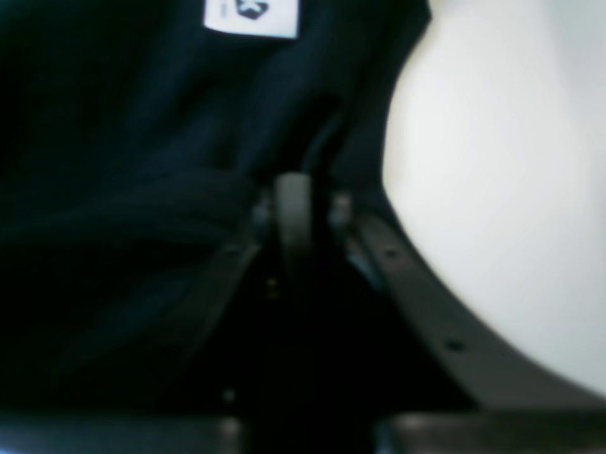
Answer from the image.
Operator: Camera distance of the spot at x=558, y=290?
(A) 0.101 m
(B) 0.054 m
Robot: A
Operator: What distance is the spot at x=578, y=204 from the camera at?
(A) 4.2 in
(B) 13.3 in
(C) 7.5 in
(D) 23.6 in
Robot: A
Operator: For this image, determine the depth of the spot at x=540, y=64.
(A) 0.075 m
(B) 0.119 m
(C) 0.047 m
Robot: B
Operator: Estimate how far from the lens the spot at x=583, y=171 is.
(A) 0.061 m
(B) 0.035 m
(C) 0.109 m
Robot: C
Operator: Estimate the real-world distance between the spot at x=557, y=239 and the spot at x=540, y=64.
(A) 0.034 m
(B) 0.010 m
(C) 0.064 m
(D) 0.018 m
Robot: C
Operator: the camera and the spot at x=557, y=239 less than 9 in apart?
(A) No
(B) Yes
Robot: B
